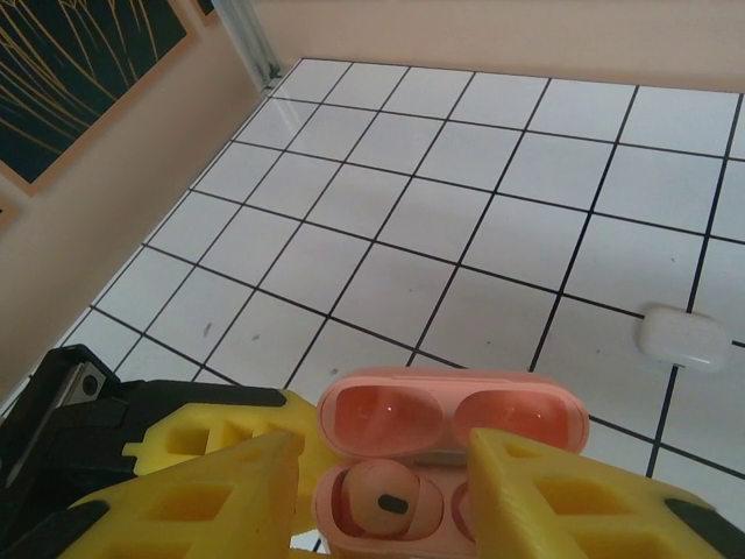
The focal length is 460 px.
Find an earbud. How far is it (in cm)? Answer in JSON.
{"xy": [389, 501], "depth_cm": 9.8}
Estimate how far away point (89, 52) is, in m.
0.564
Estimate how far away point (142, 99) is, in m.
0.635
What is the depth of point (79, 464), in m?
0.108
